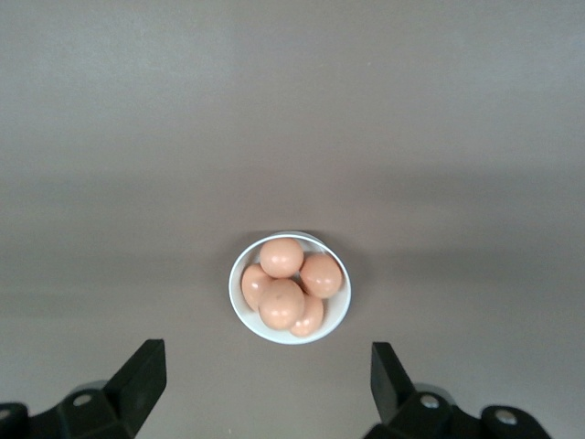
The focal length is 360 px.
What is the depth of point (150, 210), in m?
0.378
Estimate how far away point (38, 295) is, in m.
0.418
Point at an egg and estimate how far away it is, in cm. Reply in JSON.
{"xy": [281, 253], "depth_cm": 32.7}
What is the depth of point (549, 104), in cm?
32.4
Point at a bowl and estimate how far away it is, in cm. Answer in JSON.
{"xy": [338, 304], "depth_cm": 35.6}
